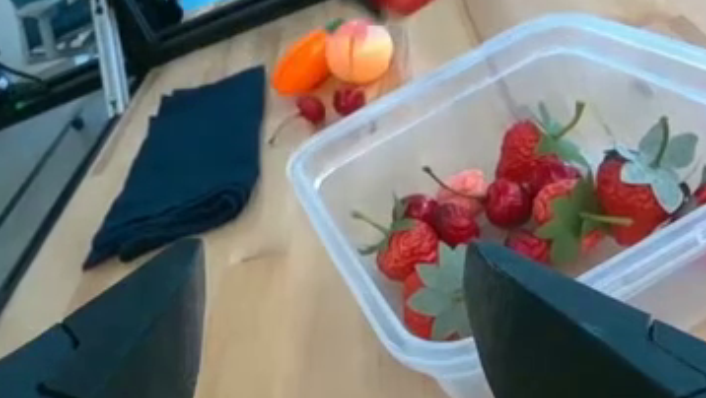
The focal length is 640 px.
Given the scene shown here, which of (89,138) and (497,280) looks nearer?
(497,280)

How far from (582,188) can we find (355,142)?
0.109 m

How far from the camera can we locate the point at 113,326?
0.233ft

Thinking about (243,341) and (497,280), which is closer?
(497,280)

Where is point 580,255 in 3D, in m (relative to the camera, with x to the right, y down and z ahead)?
(0.094, 0.023, 0.279)

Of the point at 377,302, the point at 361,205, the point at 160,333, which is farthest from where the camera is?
the point at 361,205

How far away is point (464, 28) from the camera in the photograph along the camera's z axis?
542 millimetres

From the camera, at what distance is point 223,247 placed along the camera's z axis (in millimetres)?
418

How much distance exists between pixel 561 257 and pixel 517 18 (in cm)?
29.9

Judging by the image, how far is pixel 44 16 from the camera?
10.442 ft

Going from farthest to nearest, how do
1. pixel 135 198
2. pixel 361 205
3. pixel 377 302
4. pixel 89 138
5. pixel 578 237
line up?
pixel 89 138 > pixel 135 198 > pixel 361 205 > pixel 578 237 > pixel 377 302

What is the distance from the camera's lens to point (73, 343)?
67mm

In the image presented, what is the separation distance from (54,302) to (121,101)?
13.25 inches

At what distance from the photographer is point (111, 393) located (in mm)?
60

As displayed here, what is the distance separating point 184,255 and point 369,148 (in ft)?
0.779

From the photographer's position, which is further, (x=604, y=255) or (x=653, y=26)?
(x=653, y=26)

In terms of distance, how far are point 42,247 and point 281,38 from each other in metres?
0.336

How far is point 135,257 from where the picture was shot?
0.450m

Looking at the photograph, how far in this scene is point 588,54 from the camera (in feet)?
1.035

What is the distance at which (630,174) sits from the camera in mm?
258

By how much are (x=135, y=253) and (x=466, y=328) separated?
276mm

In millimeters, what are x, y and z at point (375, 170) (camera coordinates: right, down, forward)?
(11, -15, 334)

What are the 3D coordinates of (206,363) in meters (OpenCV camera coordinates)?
(-0.078, 0.086, 0.338)
